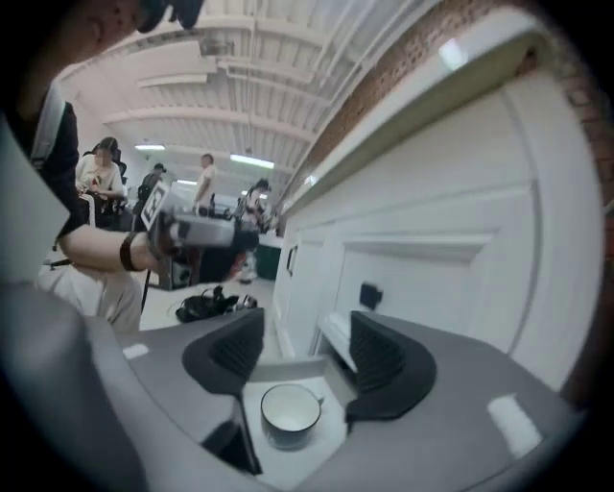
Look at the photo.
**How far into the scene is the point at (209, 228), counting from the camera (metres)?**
0.154 metres

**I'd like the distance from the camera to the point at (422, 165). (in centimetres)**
12.9 centimetres

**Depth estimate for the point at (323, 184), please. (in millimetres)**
370 millimetres

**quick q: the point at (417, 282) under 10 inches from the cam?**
yep

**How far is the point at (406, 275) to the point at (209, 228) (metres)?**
0.233 metres

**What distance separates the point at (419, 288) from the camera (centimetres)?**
12.3 centimetres

